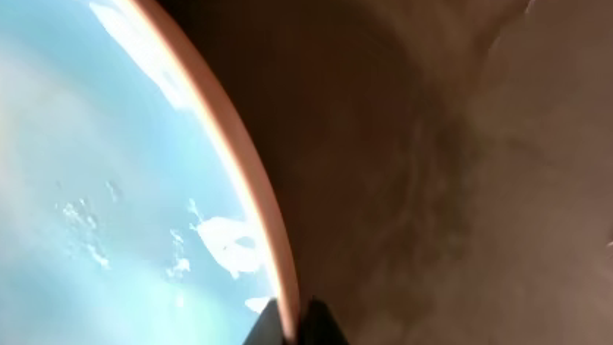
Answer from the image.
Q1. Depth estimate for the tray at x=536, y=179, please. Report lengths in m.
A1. From where the picture was taken, the tray at x=536, y=179 is about 0.121 m away.

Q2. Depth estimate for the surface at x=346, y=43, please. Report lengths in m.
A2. From where the picture was taken, the surface at x=346, y=43 is about 0.120 m away.

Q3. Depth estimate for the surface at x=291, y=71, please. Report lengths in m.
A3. From where the picture was taken, the surface at x=291, y=71 is about 0.125 m away.

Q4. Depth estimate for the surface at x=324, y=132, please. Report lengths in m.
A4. From where the picture was taken, the surface at x=324, y=132 is about 0.128 m away.

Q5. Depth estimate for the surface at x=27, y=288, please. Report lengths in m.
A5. From where the picture was taken, the surface at x=27, y=288 is about 0.127 m away.

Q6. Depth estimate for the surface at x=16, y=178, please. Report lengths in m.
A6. From where the picture was taken, the surface at x=16, y=178 is about 0.120 m away.

